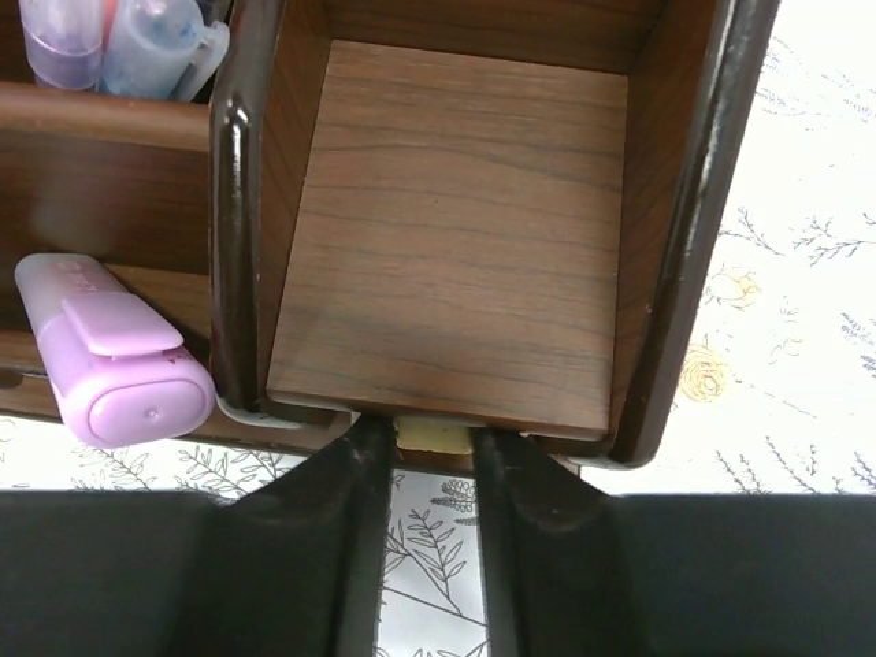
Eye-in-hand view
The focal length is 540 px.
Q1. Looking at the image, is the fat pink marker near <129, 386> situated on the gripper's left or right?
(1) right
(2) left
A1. 2

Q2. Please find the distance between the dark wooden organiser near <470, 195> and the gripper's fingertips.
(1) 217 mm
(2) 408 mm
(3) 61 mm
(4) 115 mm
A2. 3

